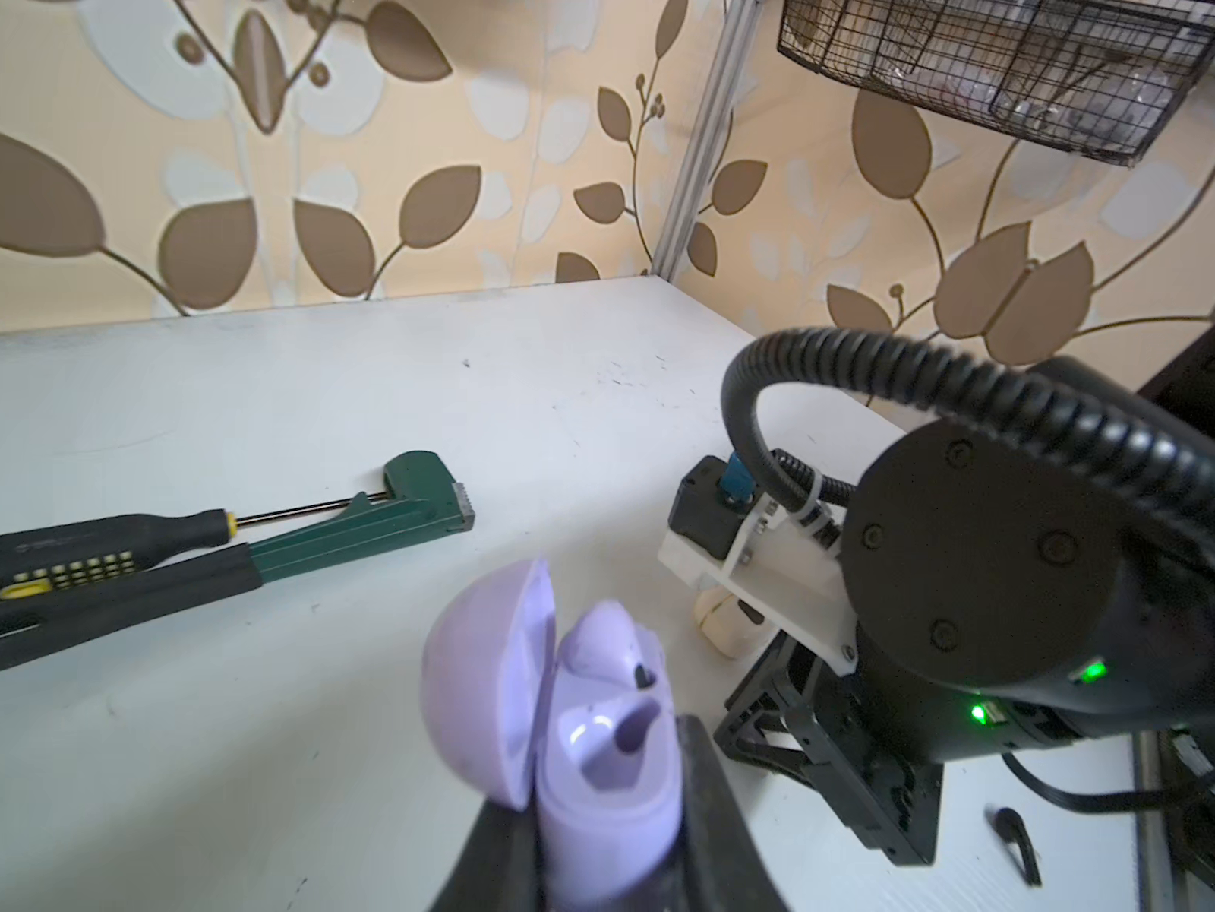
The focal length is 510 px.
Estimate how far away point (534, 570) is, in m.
0.090
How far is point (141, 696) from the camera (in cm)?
21.6
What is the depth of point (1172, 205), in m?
0.498
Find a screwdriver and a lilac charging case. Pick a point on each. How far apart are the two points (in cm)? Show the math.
Screwdriver: pixel (17, 565), depth: about 21.9 cm
Lilac charging case: pixel (544, 720), depth: about 7.5 cm
Difference across the image: about 24.7 cm
Depth difference = 21.9 - 7.5 = 14.4 cm
Total distance = sqrt(difference across the image^2 + depth difference^2) = sqrt(24.7^2 + 14.4^2) = 28.6 cm
